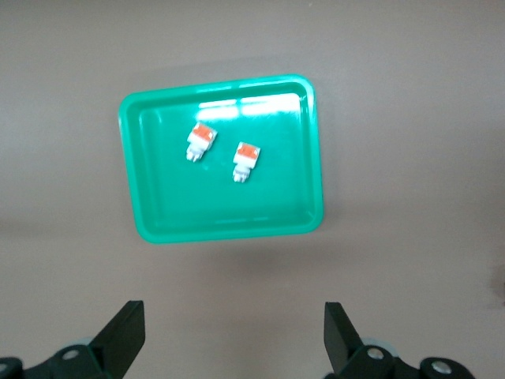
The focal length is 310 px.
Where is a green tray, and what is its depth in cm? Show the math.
Position in the image: (185, 200)
Opposite edges: (127, 170), (318, 151)
Span in pixels = √((318 - 127)² + (170 - 151)²) = 192 px
Actual span ≈ 33.1 cm
Depth = focal length · actual span / span in pixels = 310 · 33.1 / 192 = 53.4 cm
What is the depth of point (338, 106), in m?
0.515
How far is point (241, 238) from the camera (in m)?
0.572
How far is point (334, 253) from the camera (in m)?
0.563
